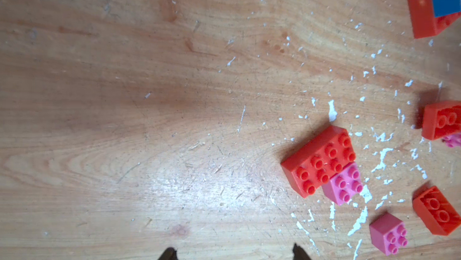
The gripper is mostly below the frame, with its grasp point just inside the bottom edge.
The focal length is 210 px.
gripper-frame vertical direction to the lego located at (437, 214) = down
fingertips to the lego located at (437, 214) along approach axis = 13 centimeters
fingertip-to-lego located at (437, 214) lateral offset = right 25 centimeters
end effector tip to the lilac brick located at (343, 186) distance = 14 centimeters
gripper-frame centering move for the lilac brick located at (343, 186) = right 10 centimeters / down 4 centimeters
